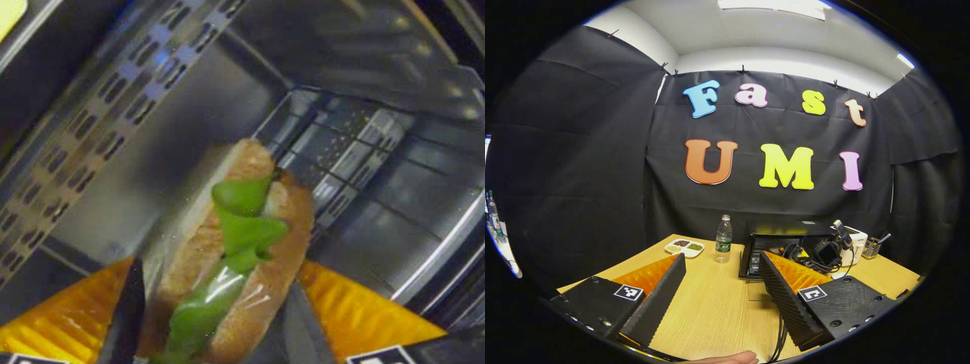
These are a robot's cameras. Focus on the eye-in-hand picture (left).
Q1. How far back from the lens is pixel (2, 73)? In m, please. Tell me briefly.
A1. It's about 0.073m away.

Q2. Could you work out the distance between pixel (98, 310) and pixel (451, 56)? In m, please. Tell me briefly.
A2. Roughly 0.145m.

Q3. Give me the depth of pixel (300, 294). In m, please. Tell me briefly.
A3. Maybe 0.114m.

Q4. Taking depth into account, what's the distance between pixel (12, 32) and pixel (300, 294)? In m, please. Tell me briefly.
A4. Best guess: 0.581m.

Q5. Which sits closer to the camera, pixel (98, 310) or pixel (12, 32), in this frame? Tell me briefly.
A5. It looks like pixel (98, 310) is nearer.

